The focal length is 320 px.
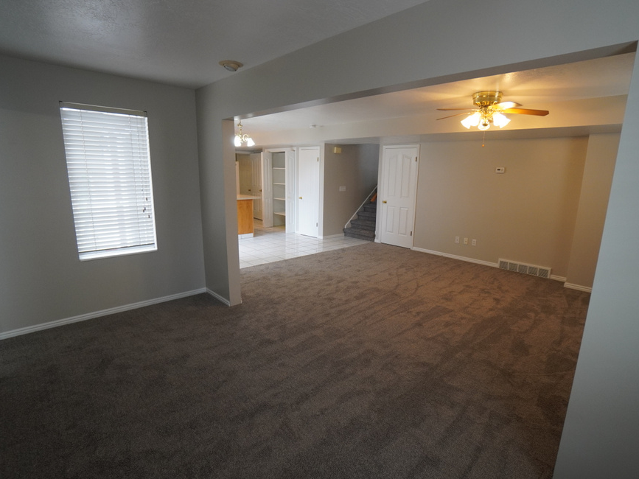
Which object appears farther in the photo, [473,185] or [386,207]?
[386,207]

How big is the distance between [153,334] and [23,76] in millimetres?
2565

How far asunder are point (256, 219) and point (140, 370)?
8247mm

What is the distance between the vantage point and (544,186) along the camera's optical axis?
4829mm

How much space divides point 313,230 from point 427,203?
2.96 metres

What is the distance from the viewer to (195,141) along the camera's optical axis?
13.0 ft

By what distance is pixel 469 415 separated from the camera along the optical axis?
209 centimetres

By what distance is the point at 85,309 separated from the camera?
3530 mm

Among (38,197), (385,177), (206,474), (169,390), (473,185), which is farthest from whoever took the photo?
(385,177)

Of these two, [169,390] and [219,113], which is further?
[219,113]

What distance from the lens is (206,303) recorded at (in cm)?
398

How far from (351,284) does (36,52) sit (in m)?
3.98

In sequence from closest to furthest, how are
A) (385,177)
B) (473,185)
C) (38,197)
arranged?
(38,197)
(473,185)
(385,177)

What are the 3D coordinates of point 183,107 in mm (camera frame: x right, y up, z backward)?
(-1564, 1534, -3815)

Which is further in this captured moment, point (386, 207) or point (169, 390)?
point (386, 207)

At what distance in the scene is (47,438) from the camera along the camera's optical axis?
200cm

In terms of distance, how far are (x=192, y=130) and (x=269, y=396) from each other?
3124 millimetres

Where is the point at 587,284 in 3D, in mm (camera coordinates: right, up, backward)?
(3904, -647, -4356)

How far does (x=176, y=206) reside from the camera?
3.94 m

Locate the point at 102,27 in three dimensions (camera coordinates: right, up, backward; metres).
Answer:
(-1.42, 1.39, -2.19)

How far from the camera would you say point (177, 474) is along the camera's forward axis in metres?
1.73

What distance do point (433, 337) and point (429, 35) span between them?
2.58 metres

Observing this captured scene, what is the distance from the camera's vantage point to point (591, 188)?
421 centimetres
